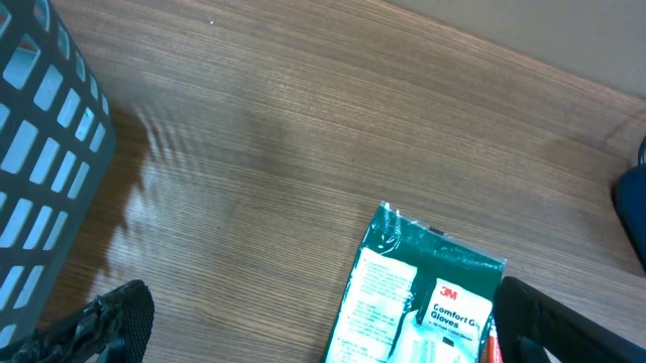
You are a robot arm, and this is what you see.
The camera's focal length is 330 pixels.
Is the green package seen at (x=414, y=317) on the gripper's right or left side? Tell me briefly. Right, that's it.
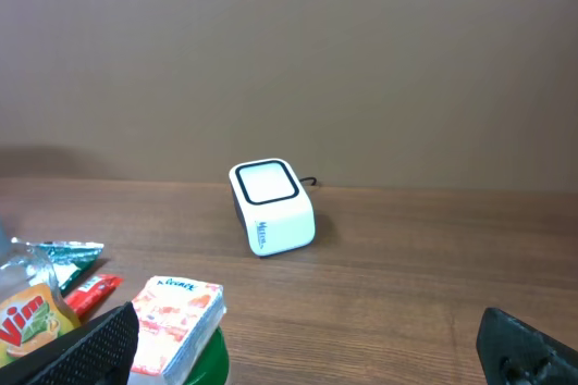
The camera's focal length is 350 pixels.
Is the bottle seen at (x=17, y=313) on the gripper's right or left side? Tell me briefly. Left, that's it.
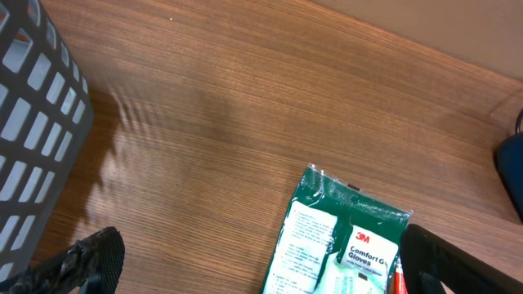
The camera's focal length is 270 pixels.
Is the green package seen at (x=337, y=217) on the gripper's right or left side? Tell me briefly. Right, that's it.
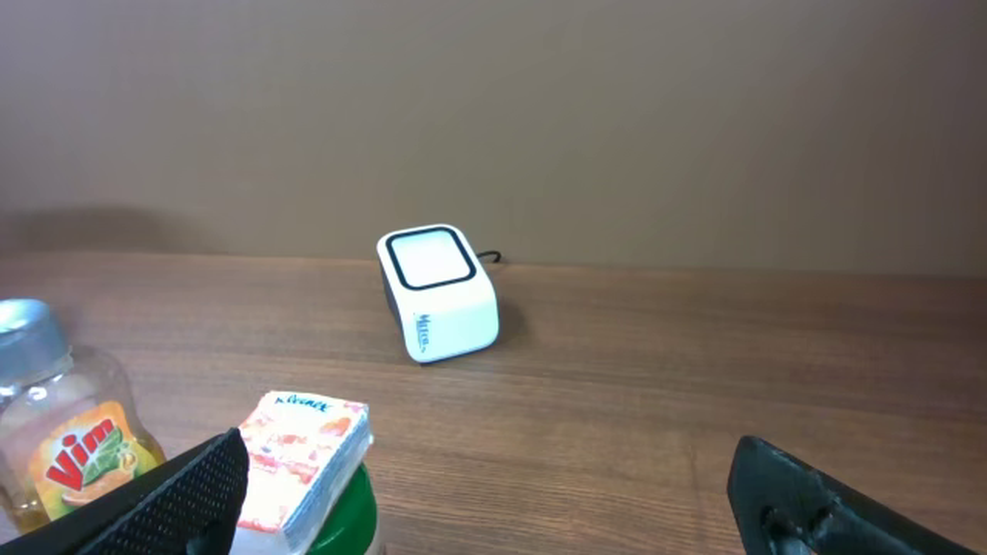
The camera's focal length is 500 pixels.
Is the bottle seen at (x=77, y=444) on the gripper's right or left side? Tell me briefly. Left, that's it.
